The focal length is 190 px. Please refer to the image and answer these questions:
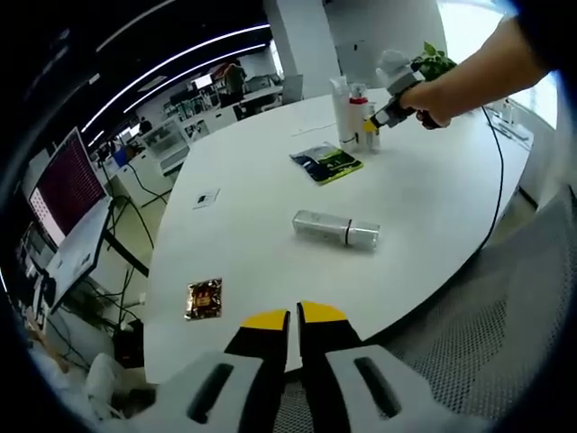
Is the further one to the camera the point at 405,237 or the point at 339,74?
the point at 339,74

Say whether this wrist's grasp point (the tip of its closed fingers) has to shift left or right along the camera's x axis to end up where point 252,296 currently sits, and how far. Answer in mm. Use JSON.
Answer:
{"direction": "left", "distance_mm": 49}

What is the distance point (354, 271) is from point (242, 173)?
38.0 centimetres

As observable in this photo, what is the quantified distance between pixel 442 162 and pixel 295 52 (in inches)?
110.32

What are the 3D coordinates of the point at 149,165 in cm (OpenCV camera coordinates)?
(-184.5, -66.1, 188.5)

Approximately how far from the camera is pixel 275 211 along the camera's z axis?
1.123 ft

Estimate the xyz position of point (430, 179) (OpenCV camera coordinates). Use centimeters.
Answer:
(27.9, -7.4, 30.3)

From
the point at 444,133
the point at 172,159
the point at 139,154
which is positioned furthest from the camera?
the point at 139,154

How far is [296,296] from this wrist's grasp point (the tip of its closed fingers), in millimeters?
109

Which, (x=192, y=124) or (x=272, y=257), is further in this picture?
(x=192, y=124)

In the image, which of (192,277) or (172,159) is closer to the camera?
(192,277)

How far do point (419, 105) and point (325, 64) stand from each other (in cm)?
297.0

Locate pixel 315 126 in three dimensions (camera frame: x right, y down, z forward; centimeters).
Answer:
(8.2, -31.5, 61.1)

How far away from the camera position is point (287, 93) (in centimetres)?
193.3

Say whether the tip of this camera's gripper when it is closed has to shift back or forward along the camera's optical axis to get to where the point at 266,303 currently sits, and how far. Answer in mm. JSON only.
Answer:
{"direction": "forward", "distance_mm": 99}

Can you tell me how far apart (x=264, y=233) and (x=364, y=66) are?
3510 mm

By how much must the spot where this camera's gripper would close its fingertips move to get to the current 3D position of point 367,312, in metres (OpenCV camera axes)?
(0.088, 0.059, 0.060)

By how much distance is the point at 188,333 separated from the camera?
205 mm

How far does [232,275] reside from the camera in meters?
0.27

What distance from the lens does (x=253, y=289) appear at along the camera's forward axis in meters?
0.24

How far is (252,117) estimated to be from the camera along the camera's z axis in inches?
38.82

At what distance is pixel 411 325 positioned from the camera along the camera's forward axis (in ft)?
0.52

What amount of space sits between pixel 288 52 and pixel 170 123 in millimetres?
2019

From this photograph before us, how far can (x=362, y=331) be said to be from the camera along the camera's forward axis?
0.558 feet

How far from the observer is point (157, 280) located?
11.30 inches

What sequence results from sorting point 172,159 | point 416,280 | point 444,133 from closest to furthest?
point 416,280
point 444,133
point 172,159

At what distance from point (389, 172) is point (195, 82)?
5182mm
